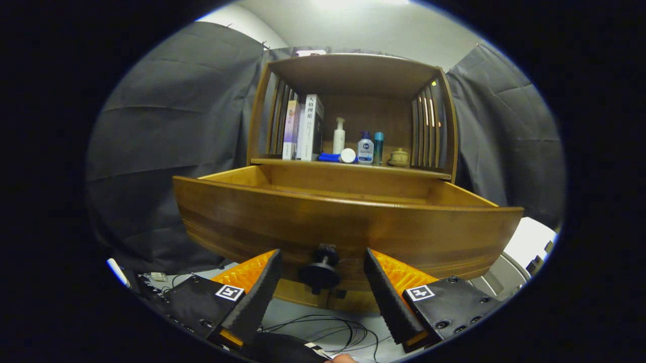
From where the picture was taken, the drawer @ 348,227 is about 14 cm away.
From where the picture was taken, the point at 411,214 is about 13 cm away.
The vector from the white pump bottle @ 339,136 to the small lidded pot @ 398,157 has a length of 24 cm.
